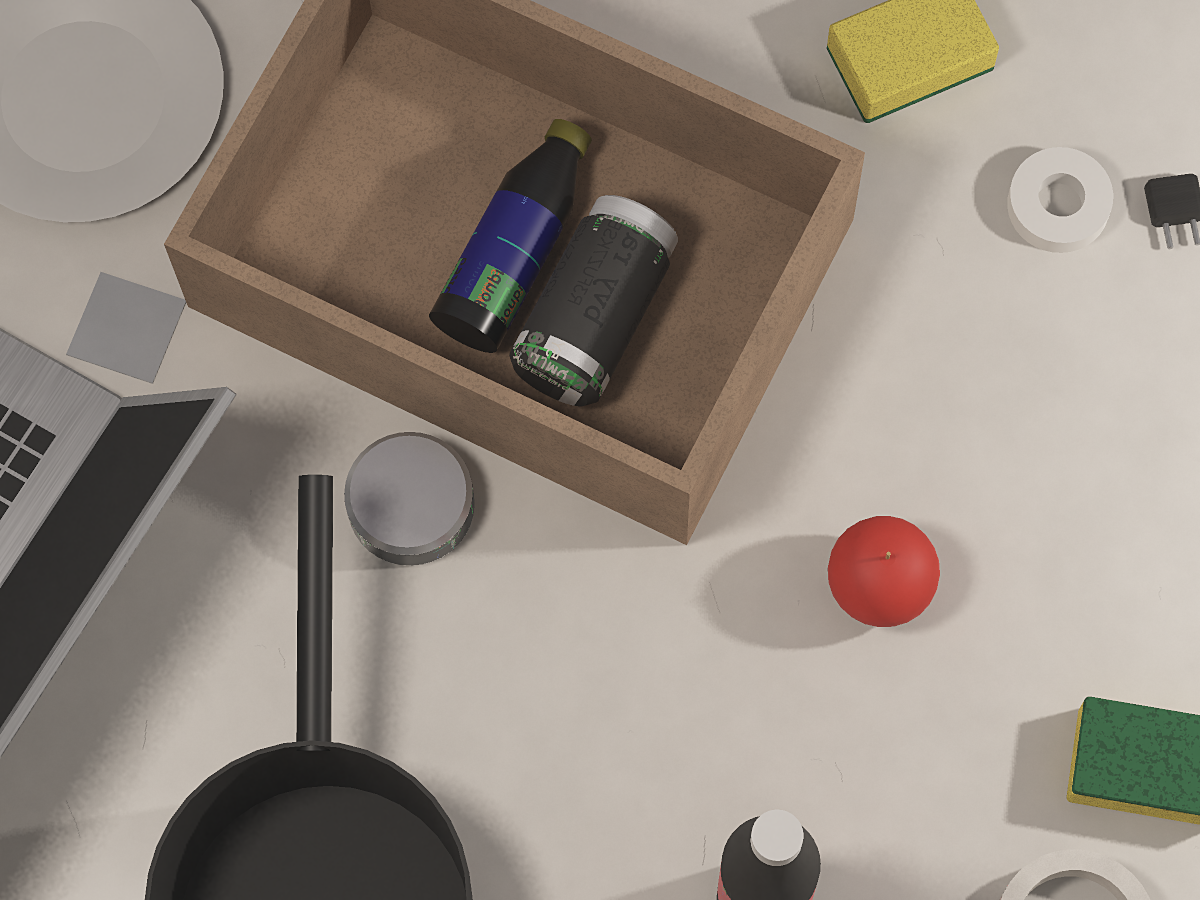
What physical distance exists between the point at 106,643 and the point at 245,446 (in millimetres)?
162

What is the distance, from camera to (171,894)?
206.3cm

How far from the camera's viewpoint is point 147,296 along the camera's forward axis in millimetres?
2228

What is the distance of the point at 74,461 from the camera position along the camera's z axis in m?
2.184

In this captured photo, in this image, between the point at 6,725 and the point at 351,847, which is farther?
the point at 351,847

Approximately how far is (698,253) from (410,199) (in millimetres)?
202

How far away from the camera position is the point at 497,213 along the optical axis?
7.191ft

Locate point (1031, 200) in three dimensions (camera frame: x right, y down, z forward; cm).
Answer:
(29.5, -17.0, 222.5)

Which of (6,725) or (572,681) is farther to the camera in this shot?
(572,681)

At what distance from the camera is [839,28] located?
224.5 cm

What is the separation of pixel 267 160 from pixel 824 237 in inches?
15.15

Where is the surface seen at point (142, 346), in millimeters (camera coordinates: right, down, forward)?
(-311, -70, 2217)

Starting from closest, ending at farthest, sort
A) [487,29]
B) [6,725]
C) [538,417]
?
[6,725]
[538,417]
[487,29]

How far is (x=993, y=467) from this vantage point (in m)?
2.188

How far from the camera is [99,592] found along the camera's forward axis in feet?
6.443

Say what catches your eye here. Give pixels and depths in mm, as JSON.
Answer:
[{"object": "plug", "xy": [1174, 203], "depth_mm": 2225}, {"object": "tile", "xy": [126, 327], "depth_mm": 2222}]

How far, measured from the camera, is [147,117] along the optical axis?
226.6cm

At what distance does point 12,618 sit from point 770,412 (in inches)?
20.57
